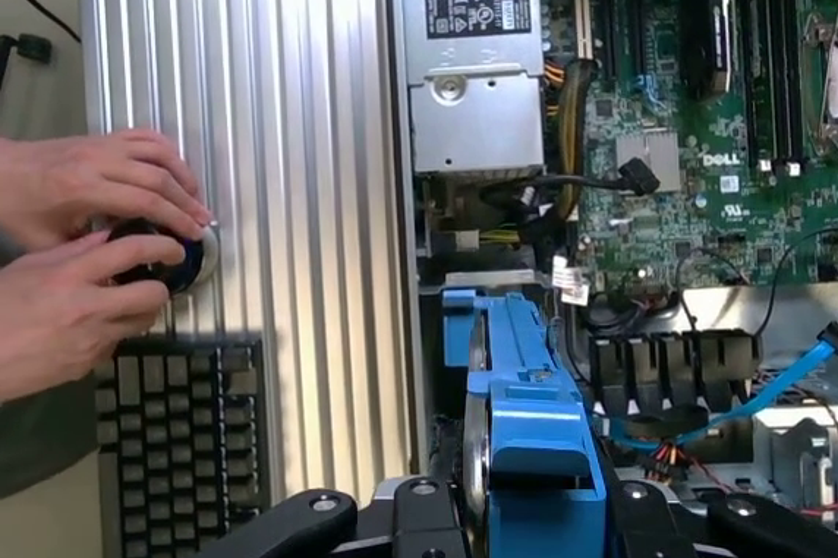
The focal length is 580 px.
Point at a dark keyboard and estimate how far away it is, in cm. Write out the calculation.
Position in the image: (180, 432)
Opposite edges: (100, 457), (263, 450)
Apparent span = √((263 - 100)² + (457 - 450)²) = 163 px
Real span ≈ 12.1 cm
Depth = focal length · real span / apparent span = 580 · 12.1 / 163 = 43.1 cm
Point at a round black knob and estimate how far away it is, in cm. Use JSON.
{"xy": [178, 277], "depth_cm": 42.1}
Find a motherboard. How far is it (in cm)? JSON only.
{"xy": [759, 22], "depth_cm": 39.7}
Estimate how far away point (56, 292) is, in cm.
34.3
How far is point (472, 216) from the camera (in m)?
0.39
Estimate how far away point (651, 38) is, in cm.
42.2
